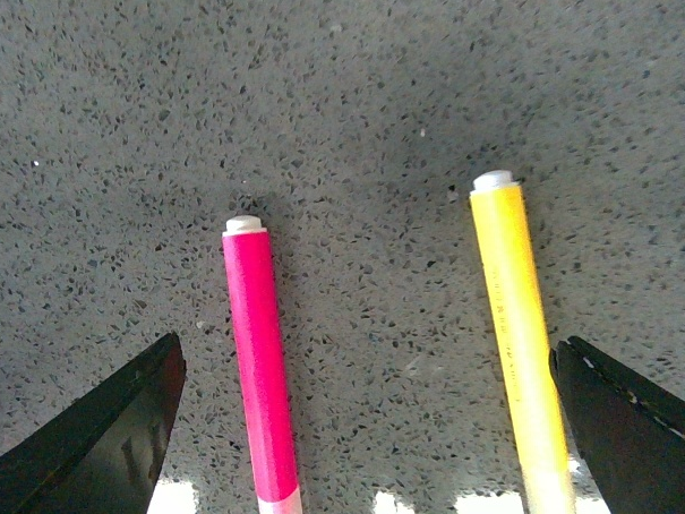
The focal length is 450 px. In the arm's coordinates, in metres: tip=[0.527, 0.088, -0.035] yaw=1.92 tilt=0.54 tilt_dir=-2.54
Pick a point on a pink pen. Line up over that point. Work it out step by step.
Pink pen: at (246, 239)
Where the gripper would land: (369, 313)
Offset right in the picture ≈ -0.040 m
Offset up in the picture ≈ 0.025 m
Picture right, in the arm's axes = (cos(yaw), sin(yaw)) = (cos(1.92), sin(1.92)) = (-0.342, 0.940)
Picture up, in the arm's axes = (-sin(yaw), cos(yaw)) = (-0.940, -0.342)
Move = offset right × picture right + offset up × picture up = -0.040 × (-0.342, 0.940) + 0.025 × (-0.940, -0.342) = (-0.010, -0.046) m
Goal = tip + move = (0.527, 0.088) + (-0.010, -0.046) = (0.517, 0.042) m
Length of the move = √((-0.010)² + (-0.046)²) = 0.047 m
Lined up before moving (within 0.02 m)? 0.047 ≥ 0.02, so no
